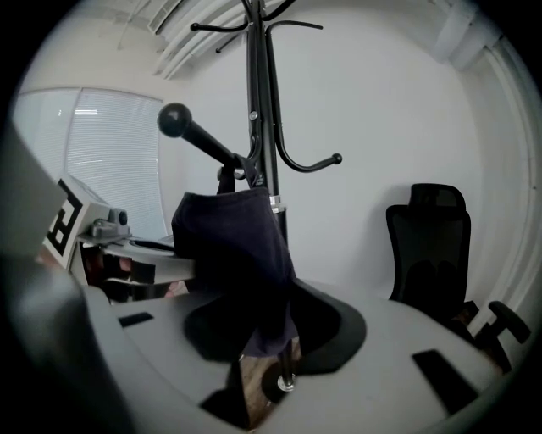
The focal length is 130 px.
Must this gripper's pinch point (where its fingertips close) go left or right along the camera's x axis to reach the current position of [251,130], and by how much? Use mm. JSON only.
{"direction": "left", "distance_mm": 21}

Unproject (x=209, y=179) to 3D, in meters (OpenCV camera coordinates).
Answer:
(-0.595, -0.336, 1.089)

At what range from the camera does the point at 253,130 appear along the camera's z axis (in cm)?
14.5

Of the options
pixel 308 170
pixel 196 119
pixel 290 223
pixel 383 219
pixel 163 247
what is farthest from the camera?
pixel 196 119

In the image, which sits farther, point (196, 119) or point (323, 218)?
point (196, 119)

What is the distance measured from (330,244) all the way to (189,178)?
1.470m

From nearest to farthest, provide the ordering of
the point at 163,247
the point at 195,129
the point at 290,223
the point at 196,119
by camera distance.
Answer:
1. the point at 195,129
2. the point at 163,247
3. the point at 290,223
4. the point at 196,119

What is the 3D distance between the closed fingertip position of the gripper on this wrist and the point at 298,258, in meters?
0.837

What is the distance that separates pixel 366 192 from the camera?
613 mm

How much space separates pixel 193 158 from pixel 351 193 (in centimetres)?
143.7

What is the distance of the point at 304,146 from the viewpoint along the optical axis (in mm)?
702

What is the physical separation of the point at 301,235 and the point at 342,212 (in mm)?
298

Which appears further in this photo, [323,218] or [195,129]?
[323,218]

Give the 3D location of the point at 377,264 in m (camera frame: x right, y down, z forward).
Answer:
(0.654, 0.307, 0.648)

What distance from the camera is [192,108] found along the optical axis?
1079 mm

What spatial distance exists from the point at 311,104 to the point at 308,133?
197 millimetres

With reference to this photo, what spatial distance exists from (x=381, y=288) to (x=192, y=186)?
74.19 inches

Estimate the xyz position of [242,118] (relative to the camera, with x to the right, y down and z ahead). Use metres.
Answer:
(-0.246, -0.768, 0.852)

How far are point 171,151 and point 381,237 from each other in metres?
2.157

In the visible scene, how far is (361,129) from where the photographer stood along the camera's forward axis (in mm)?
542

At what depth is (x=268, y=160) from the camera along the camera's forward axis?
16.1cm

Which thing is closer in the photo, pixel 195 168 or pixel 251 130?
pixel 251 130

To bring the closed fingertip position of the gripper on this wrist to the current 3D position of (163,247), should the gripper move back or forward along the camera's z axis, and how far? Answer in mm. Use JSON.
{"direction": "forward", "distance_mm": 29}

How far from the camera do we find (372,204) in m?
0.609

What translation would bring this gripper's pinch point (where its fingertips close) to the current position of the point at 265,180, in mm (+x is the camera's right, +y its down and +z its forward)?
(-4, -100, 65)

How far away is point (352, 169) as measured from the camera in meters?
0.619

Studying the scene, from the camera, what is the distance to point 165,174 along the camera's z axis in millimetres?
1205
